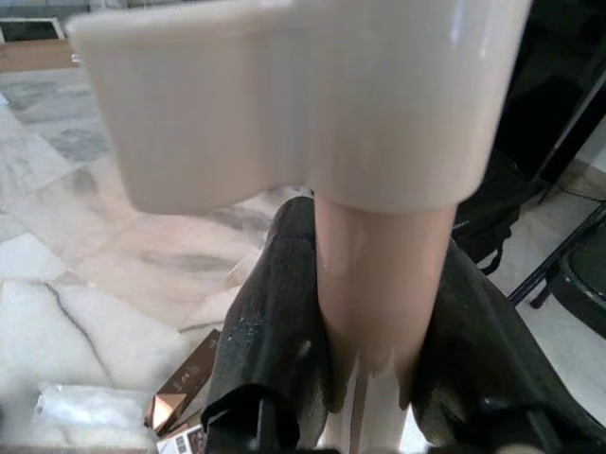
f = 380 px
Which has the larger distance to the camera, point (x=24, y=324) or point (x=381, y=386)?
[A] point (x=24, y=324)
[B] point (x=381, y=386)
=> A
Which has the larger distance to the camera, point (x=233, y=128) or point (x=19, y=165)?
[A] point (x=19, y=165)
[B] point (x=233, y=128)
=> A
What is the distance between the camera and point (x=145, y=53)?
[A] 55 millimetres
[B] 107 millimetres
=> A
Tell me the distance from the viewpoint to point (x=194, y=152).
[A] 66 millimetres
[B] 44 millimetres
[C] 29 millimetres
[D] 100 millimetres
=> A
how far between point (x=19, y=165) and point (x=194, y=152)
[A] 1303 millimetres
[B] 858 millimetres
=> A
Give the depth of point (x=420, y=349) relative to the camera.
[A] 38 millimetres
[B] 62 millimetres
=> B
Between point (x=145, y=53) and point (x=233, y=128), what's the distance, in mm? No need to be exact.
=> 16 millimetres
